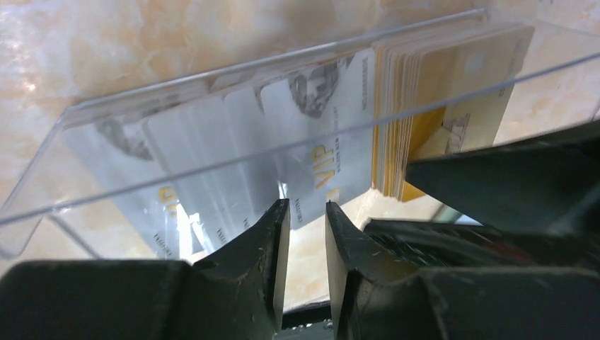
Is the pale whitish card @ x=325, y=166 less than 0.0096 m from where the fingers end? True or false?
False
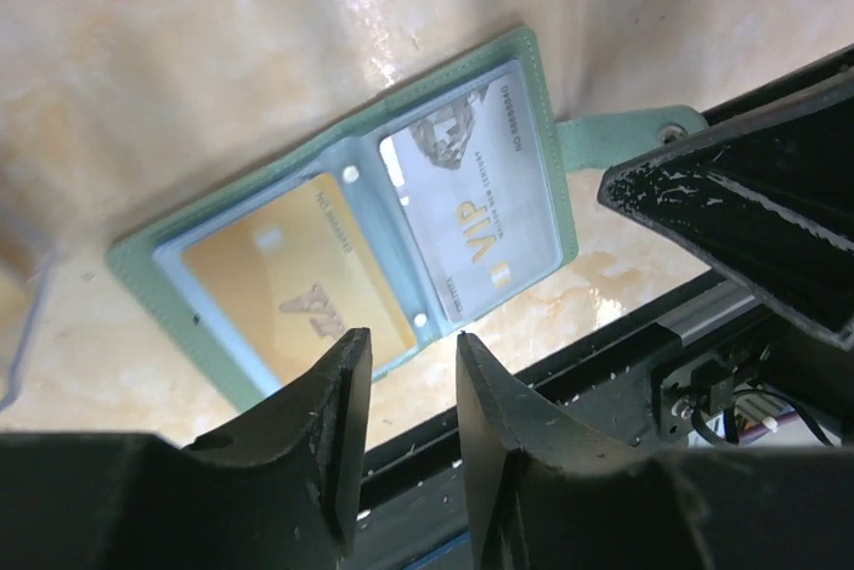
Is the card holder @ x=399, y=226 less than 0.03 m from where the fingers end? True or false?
False
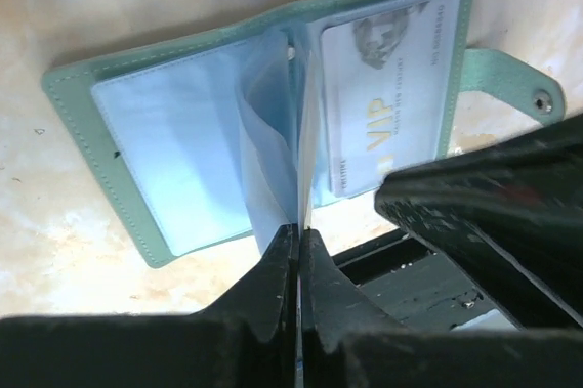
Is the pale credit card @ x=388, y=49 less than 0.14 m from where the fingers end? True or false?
True
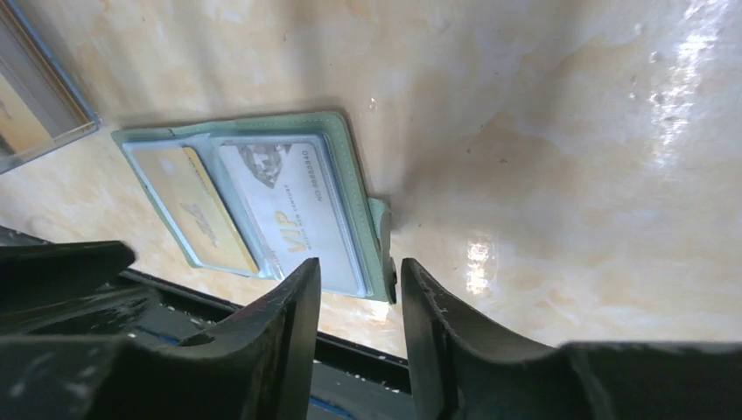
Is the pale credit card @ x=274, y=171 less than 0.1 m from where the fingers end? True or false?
True
